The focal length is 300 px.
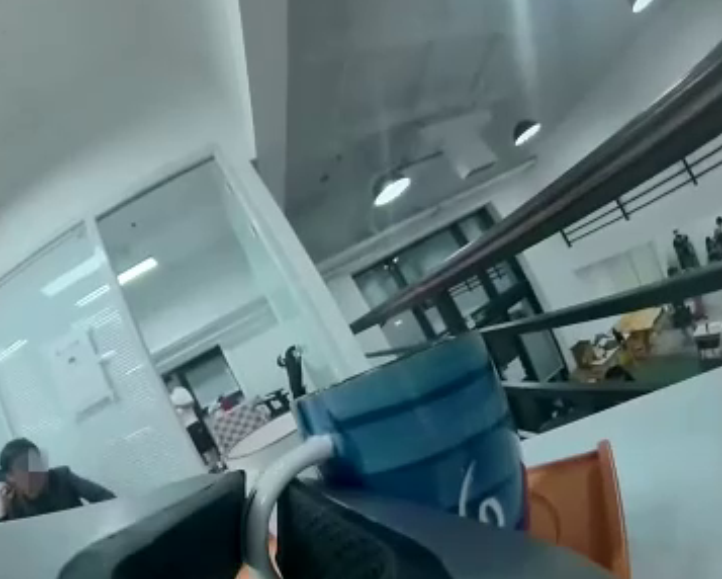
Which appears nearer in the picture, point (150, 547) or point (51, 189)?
point (150, 547)

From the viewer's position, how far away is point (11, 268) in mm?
1146

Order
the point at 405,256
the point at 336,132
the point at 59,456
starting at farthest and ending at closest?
the point at 405,256 → the point at 336,132 → the point at 59,456

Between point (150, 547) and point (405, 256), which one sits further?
point (405, 256)

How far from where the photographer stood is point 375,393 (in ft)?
0.31

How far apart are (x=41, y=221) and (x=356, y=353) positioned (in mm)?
2210

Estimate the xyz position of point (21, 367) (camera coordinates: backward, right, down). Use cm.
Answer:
(-105.2, -198.1, 41.6)

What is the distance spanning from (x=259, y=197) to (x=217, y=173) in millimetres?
396

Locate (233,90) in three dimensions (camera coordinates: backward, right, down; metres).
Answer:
(-1.495, -0.638, -1.151)

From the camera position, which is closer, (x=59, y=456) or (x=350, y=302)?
(x=59, y=456)

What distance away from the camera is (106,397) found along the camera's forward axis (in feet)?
3.93

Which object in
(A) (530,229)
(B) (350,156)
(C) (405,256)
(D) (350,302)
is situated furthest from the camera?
(C) (405,256)

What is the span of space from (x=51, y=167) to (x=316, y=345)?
2230 mm

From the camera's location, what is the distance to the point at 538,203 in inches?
22.20

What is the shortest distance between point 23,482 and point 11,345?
38.02 inches

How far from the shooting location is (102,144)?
4.980 feet

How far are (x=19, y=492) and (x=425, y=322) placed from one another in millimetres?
5404

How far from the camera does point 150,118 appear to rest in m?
1.64

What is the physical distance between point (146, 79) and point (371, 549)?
269.6 centimetres

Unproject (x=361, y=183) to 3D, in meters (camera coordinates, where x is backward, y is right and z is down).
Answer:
(-4.819, 0.041, -1.650)

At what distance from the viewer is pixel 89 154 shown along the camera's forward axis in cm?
148.2

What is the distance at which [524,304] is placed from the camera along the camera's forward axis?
5972mm

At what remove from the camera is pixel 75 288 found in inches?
50.74
